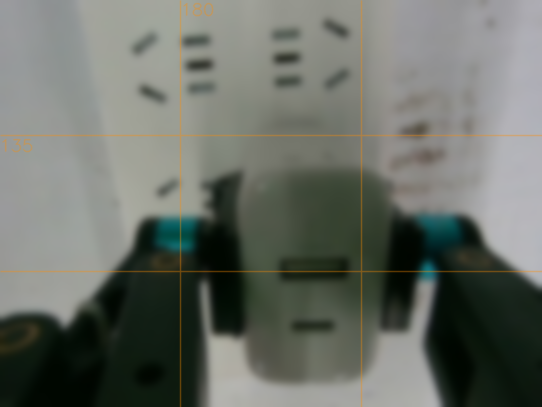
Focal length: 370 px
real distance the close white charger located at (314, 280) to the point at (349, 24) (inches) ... 3
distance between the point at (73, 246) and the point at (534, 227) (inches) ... 8
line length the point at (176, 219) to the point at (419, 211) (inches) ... 4
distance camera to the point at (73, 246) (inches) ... 6
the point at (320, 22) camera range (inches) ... 4
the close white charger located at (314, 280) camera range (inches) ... 3
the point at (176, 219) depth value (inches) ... 3
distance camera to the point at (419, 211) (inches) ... 6
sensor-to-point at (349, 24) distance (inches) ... 4
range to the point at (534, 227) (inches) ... 6
